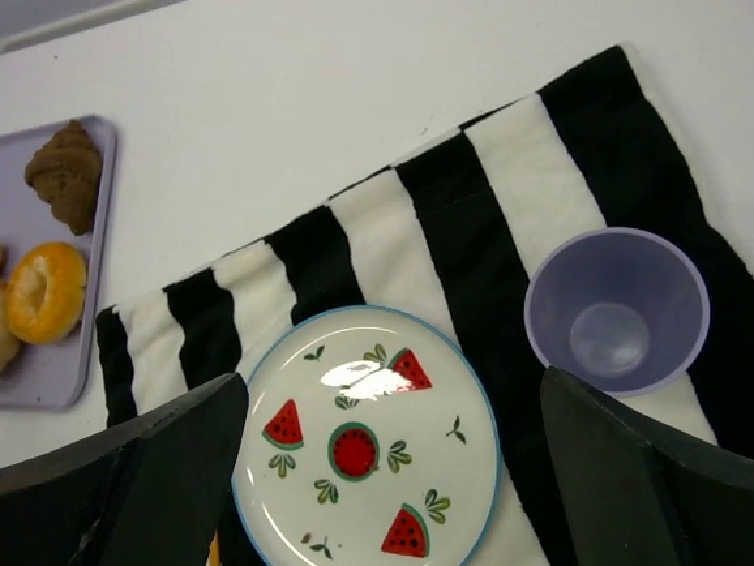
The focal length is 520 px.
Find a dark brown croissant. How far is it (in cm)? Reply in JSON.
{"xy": [64, 170], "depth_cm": 48.7}
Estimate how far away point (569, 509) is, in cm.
12.4
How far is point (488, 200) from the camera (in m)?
0.367
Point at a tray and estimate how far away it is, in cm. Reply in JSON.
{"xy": [47, 374], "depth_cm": 50.0}
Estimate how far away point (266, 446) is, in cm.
39.0
